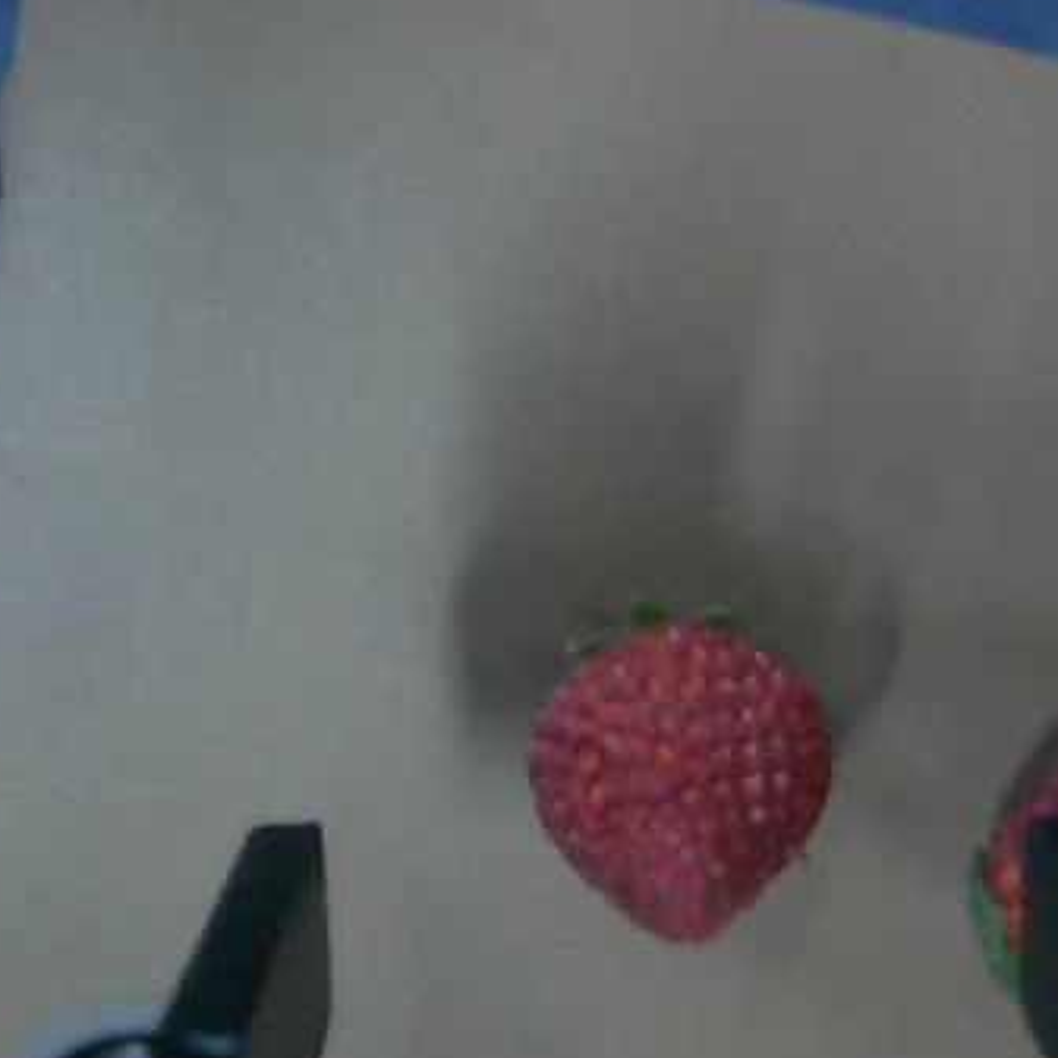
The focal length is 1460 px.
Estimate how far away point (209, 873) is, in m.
0.18
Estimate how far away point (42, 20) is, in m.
0.15
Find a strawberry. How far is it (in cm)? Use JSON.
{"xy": [684, 757], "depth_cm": 14.2}
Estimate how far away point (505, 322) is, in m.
0.15
